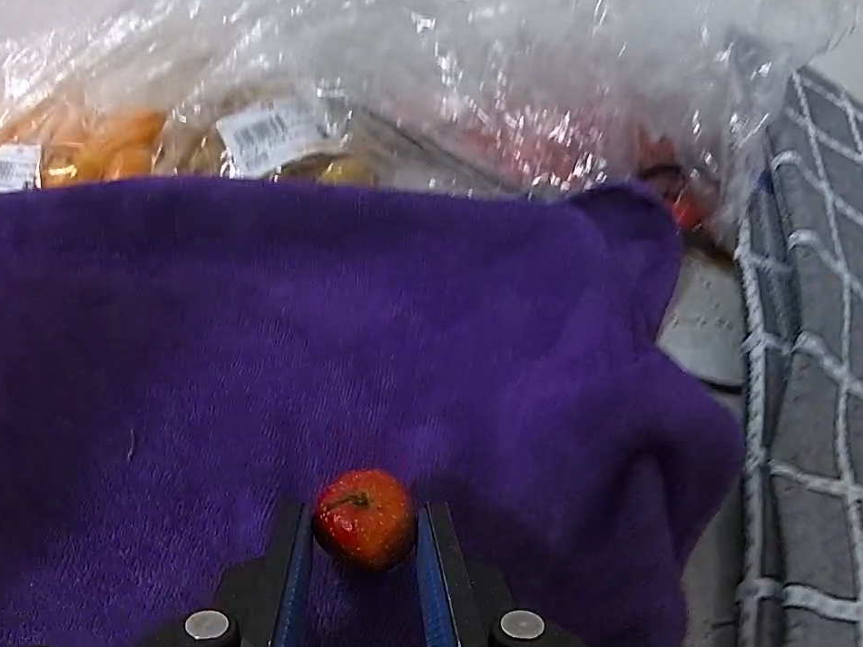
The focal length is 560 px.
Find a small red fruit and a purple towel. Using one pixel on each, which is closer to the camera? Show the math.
Small red fruit: at (365, 510), depth: about 11.5 cm
Purple towel: at (143, 362), depth: about 18.3 cm
Comparison: 11.5 < 18.3
Answer: small red fruit
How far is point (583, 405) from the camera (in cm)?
13.4
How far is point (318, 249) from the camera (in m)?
0.202
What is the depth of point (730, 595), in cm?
12.4
